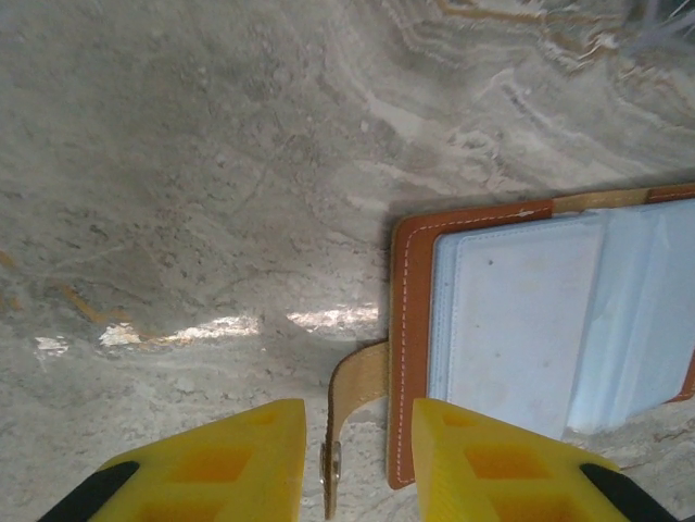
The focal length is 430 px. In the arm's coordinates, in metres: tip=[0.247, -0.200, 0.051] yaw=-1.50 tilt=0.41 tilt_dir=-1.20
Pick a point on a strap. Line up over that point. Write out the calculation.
Strap: at (357, 375)
Where the gripper would land: (308, 339)
Gap right in the image ≈ 0.015 m
Gap up in the image ≈ -0.014 m
Image right, in the arm's axes = (cos(yaw), sin(yaw)) = (cos(-1.50), sin(-1.50)) = (0.071, -0.997)
Image up, in the arm's axes = (-sin(yaw), cos(yaw)) = (0.997, 0.071)
Move = gap right · image right + gap up · image up = 0.015 · (0.071, -0.997) + (-0.014) · (0.997, 0.071) = (-0.013, -0.016) m
New position = tip + move = (0.247, -0.200) + (-0.013, -0.016) = (0.234, -0.216) m
Length of the move = √((-0.013)² + (-0.016)²) = 0.021 m
Lined up before moving (within 0.02 m)? 0.021 ≥ 0.02, so no
